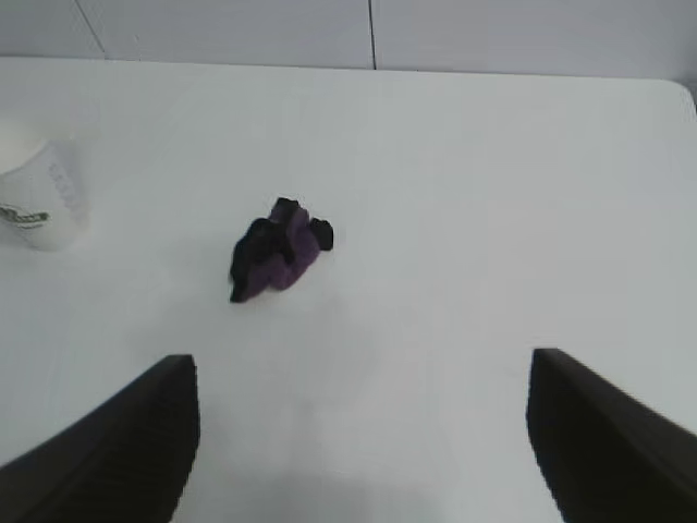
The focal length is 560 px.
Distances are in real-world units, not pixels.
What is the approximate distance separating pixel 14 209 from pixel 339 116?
1.144 feet

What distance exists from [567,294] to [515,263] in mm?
50

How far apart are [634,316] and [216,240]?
0.36 m

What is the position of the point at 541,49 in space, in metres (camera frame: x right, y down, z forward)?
(0.226, -0.239, 0.672)

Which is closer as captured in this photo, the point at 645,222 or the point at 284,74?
the point at 645,222

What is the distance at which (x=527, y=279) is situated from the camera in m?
0.47

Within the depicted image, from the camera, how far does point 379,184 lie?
0.57 metres

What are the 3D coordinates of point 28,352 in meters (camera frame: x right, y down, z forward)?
(-0.259, 0.082, 0.451)

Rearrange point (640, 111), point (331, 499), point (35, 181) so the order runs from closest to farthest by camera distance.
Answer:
point (331, 499) → point (35, 181) → point (640, 111)

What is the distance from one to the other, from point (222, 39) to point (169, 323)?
17.28 inches

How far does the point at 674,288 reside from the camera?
1.508 feet

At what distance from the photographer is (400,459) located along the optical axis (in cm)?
37.4

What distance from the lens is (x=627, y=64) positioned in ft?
2.19

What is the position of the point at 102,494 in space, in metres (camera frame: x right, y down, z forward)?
(-0.035, 0.035, 0.080)

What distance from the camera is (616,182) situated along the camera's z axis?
1.807 feet

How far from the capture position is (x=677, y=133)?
23.58 inches

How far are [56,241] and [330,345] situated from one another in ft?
0.96

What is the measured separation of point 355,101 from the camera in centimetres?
68.1

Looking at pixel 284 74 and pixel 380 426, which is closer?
pixel 380 426

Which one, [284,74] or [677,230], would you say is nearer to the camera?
[677,230]

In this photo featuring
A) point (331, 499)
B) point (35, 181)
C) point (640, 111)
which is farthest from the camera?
point (640, 111)

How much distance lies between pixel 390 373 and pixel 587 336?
15.5 centimetres

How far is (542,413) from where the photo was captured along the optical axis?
11.3cm
